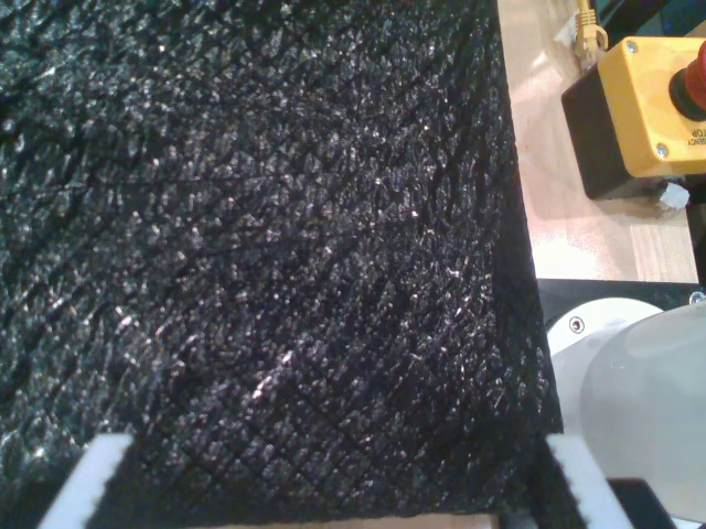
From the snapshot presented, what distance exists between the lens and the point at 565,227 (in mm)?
373

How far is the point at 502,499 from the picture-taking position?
229 mm

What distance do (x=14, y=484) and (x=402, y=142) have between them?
0.557ft

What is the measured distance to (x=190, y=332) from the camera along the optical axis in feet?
0.68

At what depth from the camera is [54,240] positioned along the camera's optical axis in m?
0.20

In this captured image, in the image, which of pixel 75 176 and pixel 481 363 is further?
pixel 481 363

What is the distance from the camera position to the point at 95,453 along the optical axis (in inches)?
4.60

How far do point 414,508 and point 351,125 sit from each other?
13.7cm

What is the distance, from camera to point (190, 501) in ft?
0.65

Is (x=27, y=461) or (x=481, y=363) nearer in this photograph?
(x=27, y=461)

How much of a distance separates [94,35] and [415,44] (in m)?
0.12

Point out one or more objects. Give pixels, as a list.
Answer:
- red button [696,82]

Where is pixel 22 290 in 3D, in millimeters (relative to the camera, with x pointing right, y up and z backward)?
(-97, -6, -198)

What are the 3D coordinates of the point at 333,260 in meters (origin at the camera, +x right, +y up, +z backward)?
(-0.007, 0.003, -0.230)

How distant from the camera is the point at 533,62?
0.40 m

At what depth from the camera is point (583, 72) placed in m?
0.41

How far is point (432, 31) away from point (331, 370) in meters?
0.15

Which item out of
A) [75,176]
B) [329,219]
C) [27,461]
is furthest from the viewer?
[329,219]
